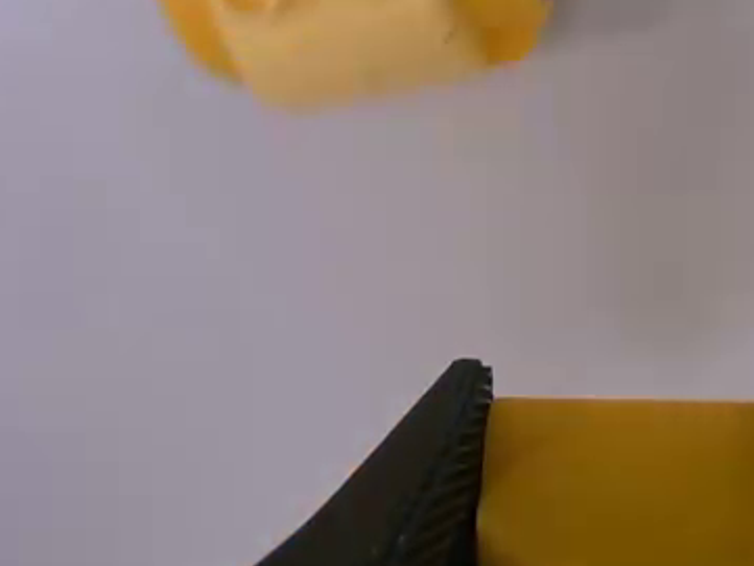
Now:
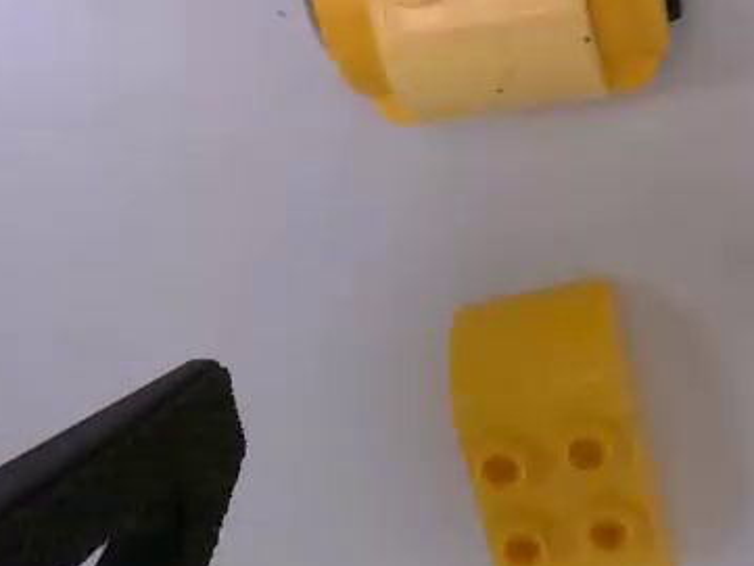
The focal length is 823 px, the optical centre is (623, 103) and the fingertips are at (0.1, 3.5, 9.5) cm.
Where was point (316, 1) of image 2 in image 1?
[163, 0]
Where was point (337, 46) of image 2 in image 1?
[192, 39]
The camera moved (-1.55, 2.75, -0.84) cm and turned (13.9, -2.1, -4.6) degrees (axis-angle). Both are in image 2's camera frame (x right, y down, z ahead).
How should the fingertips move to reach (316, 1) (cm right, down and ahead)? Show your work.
Match in image 1: (163, 0)
Lens distortion: small
Without the rotation = (163, 0) rotated by (-13.9, 2.1, 4.6) degrees = (206, 166)
Disparity in y = 166 - 1 = 165 px
Pixels from centre = 166 - 103 = 63 px
Depth = (focal length * move down - pixels from centre * move ahead) / disparity = (823 * 2.75 - 63 * (-0.84)) / 165 = (2263.25 - (-52.92)) / 165 = 2316.17 / 165 = 14.0 cm
Right of the camera = (x - centre x) * depth / focal length = (316 - 623) * 14.0 / 823 = -5.2 cm
Down from the camera = (y - centre y) * depth / focal length = (1 - 103) * 14.0 / 823 = -1.7 cm
From the fingertips = (right, down, depth) - fingertips = (-5.2, -1.7, 14.0) - (0.1, 3.5, 9.5) = (-5.3, -5.2, 4.5) cm
Between the fingers? no
